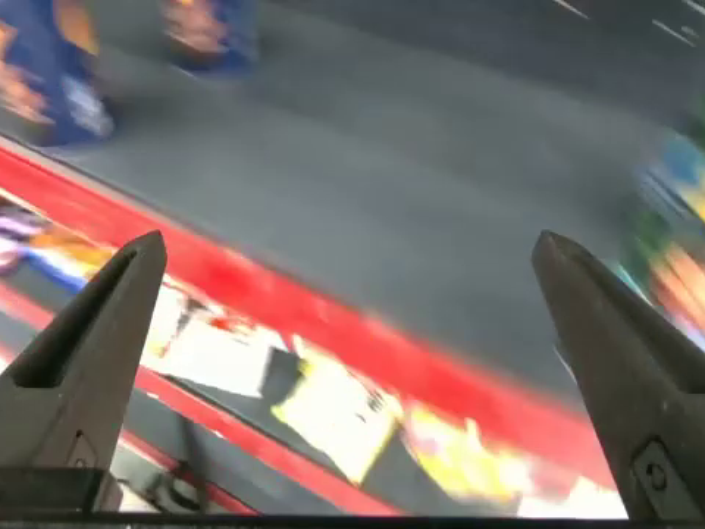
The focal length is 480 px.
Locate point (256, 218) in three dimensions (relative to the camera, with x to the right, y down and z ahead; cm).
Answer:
(-6.5, -3.1, 32.4)

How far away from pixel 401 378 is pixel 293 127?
0.215m

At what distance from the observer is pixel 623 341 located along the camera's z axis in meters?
0.093

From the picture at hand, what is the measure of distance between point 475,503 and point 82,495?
0.656 meters

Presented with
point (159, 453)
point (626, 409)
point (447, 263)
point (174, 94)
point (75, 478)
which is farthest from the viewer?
point (159, 453)

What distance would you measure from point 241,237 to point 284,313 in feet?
0.187

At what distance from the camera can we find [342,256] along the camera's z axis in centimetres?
31.1

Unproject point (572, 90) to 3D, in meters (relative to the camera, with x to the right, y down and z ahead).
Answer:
(0.190, -0.152, 0.444)

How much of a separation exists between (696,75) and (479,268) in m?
0.282

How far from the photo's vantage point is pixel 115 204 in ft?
1.059

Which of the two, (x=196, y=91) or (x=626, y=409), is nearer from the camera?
(x=626, y=409)

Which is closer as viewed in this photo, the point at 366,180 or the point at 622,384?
the point at 622,384

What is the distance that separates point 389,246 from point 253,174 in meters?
0.114

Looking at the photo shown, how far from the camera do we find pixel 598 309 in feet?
0.327

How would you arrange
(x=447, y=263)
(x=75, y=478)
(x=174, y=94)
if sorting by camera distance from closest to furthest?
(x=75, y=478) → (x=447, y=263) → (x=174, y=94)

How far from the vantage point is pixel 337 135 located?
386mm

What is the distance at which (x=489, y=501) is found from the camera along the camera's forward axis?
62.8 cm

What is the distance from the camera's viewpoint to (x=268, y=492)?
100.6cm

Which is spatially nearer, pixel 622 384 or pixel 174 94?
pixel 622 384

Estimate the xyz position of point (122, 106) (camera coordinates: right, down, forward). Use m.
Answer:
(-0.190, -0.130, 0.387)

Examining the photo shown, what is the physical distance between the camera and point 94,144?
35.5cm

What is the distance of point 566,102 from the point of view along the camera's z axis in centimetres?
43.9

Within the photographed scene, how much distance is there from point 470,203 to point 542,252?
0.236m
